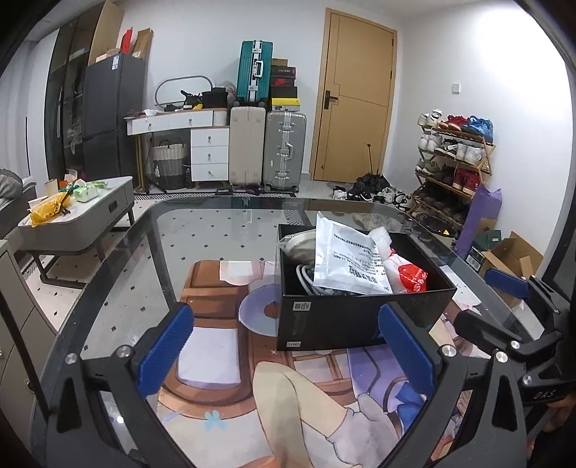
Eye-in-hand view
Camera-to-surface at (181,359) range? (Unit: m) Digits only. 0.16
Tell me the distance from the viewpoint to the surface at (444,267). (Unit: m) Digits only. 0.34
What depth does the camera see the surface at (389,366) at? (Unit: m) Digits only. 0.17
